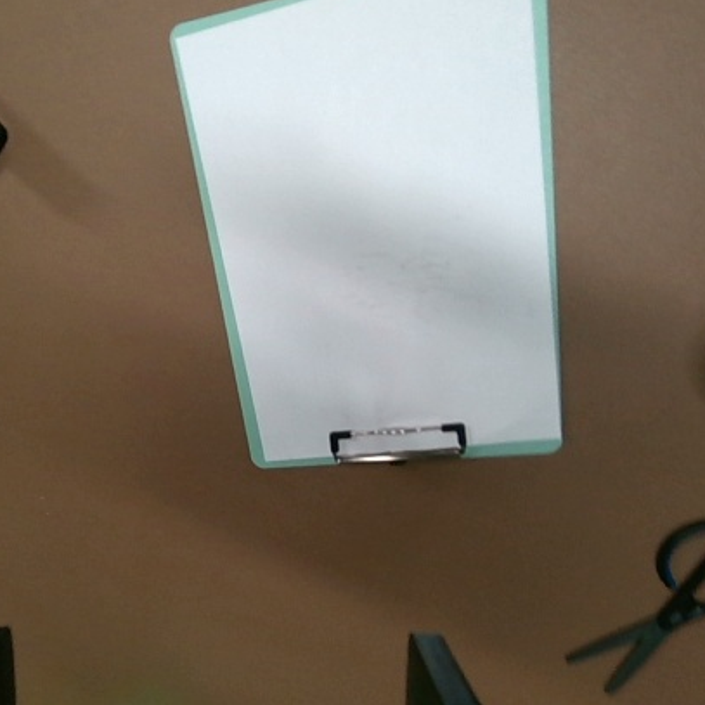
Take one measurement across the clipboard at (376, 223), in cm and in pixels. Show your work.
Actual span ≈ 22.2 cm
Endpoints: (208, 231), (553, 215)
Span in the image = √((553 − 208)² + (231 − 215)²) = 345 px
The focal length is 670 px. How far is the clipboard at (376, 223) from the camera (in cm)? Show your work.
Depth = focal length × actual span / span in the image = 670 × 22.2 / 345 = 43.1 cm
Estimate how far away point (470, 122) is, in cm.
40.0
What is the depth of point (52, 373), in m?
0.540
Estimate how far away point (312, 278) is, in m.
0.457
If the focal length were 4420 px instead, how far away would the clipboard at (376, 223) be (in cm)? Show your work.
Depth = focal length × actual span / span in the image = 4420 × 22.2 / 345 = 284.4 cm
